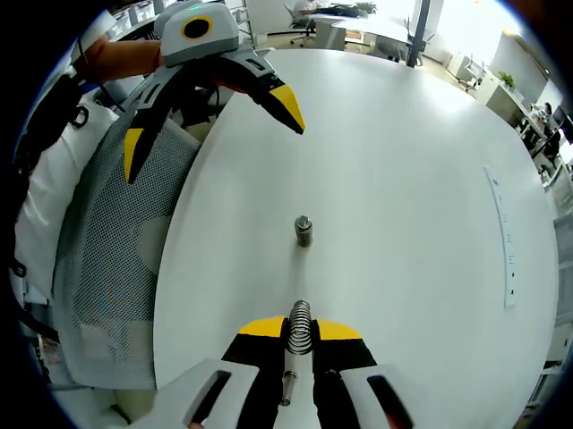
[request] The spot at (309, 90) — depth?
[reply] Looks like 12.2 in.
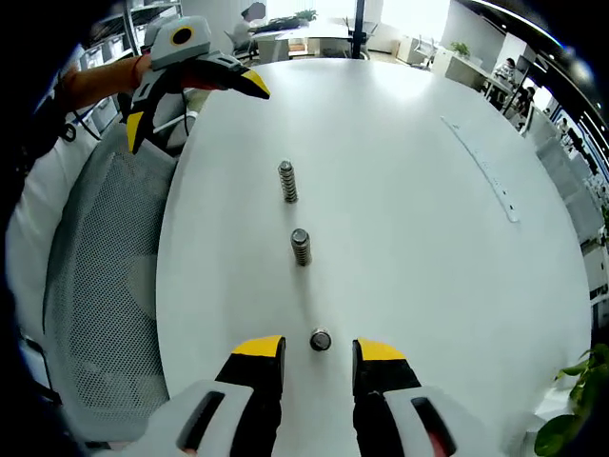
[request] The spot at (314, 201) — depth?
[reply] Looks like 9.5 in.
